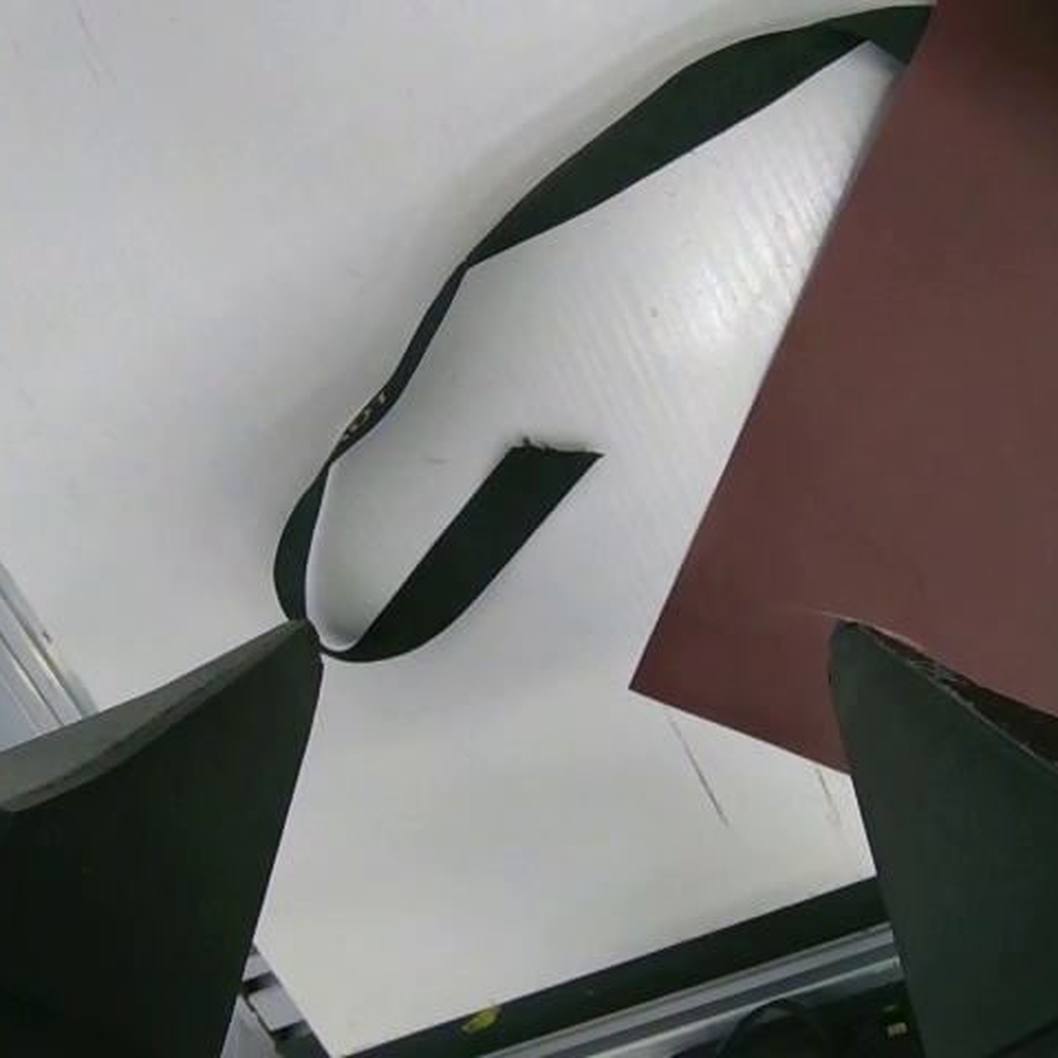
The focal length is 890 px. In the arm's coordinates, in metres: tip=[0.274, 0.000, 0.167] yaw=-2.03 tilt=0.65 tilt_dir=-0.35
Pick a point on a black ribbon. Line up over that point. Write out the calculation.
Black ribbon: at (748, 76)
Where the gripper would land: (581, 470)
Gap right in the image ≈ 0.050 m
Gap up in the image ≈ 0.120 m
Image right, in the arm's axes = (cos(yaw), sin(yaw)) = (cos(-2.03), sin(-2.03)) = (-0.443, -0.896)
Image up, in the arm's axes = (-sin(yaw), cos(yaw)) = (0.896, -0.443)
Move = gap right × image right + gap up × image up = 0.050 × (-0.443, -0.896) + 0.120 × (0.896, -0.443) = (0.085, -0.098) m
New position = tip + move = (0.274, 0.000) + (0.085, -0.098) = (0.359, -0.098) m
Length of the move = √(0.085² + (-0.098)²) = 0.130 m
Lined up before moving (within 0.02 m)? 0.130 ≥ 0.02, so no
